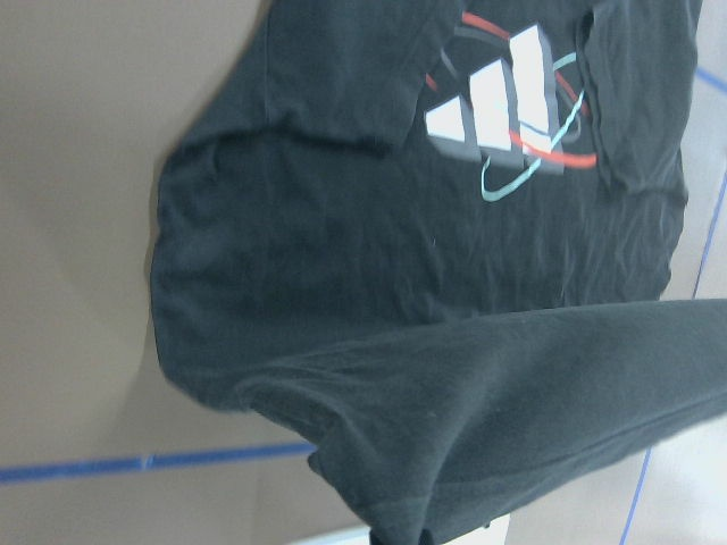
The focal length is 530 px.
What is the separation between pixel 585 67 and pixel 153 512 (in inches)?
19.42

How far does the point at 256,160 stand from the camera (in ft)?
1.098

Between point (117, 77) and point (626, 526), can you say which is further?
point (626, 526)

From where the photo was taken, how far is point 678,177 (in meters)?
0.575

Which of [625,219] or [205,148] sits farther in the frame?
[625,219]

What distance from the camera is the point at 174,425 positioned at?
349 mm

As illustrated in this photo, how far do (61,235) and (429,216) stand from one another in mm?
248

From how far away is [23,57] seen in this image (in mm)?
269

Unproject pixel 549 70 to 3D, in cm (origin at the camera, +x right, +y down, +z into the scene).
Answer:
(15.6, -17.3, 44.5)

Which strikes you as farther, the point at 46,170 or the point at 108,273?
the point at 108,273

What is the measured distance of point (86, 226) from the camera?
0.300 metres

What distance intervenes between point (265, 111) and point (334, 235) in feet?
0.305

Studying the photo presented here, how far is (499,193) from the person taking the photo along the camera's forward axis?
444 millimetres

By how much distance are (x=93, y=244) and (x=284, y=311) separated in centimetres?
12.4

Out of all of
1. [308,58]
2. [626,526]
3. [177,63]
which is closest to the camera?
[177,63]

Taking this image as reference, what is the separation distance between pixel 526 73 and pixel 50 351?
0.398 m

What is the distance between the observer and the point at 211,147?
1.052ft

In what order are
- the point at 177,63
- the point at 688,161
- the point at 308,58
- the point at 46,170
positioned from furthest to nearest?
the point at 688,161
the point at 308,58
the point at 177,63
the point at 46,170

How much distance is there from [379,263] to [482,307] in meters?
0.116

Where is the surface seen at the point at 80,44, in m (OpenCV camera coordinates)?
(-0.152, -0.123, 0.281)

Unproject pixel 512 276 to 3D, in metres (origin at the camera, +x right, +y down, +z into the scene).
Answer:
(0.132, 0.001, 0.470)

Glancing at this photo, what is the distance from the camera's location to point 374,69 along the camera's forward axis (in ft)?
1.188

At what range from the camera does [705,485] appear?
30.01 inches
